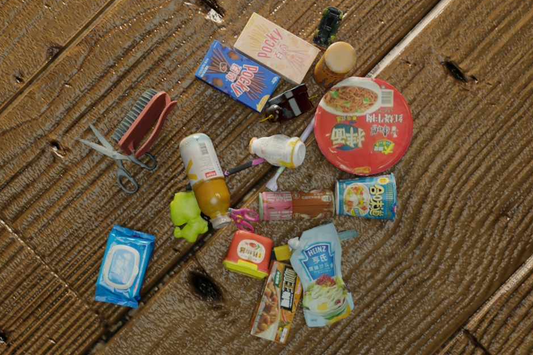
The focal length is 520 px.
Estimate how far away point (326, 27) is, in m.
1.043
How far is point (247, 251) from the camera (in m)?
0.990
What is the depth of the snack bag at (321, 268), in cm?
102.8
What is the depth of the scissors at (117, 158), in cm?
106.8
